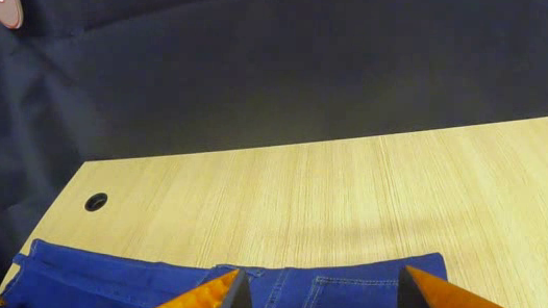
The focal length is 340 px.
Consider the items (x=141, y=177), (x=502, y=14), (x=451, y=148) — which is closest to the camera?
(x=502, y=14)

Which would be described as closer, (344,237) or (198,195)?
(344,237)

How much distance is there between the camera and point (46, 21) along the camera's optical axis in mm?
495

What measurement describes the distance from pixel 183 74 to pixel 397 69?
0.337 m

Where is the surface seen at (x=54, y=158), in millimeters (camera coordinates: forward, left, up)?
(747, 564, -9)

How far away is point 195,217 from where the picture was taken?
0.523 m

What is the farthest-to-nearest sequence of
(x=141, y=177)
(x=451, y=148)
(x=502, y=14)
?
(x=141, y=177), (x=451, y=148), (x=502, y=14)

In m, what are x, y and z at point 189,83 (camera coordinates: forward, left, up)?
(0.550, 0.142, 0.133)

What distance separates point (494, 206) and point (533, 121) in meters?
0.246

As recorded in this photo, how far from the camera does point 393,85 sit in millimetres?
492

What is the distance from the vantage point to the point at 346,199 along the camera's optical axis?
478mm

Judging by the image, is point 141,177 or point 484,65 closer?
point 484,65

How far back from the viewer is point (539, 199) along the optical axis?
14.42 inches

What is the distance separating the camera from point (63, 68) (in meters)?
0.574

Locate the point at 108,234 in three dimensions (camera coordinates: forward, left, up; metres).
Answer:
(0.534, 0.291, -0.156)

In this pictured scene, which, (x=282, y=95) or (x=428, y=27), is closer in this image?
(x=428, y=27)

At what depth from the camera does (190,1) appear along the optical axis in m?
0.438

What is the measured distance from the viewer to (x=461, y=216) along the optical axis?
394 mm

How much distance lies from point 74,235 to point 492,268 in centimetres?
67.2

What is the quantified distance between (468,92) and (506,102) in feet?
0.263

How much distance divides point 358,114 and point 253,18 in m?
0.241

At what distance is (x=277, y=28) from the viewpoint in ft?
1.480

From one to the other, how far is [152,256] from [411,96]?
0.483 meters
